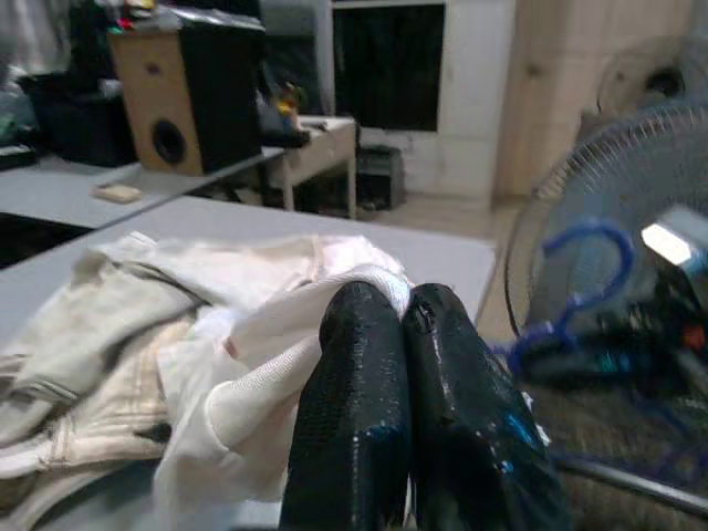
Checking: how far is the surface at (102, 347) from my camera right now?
38.1 cm from the camera.
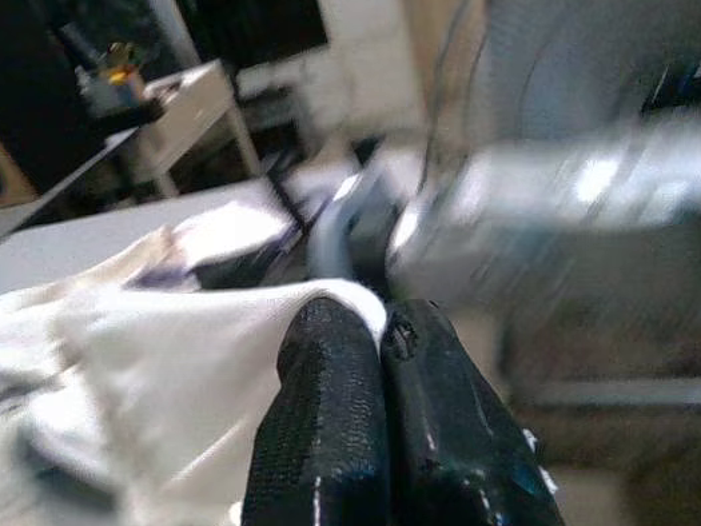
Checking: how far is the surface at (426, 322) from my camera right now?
8.2 cm from the camera.
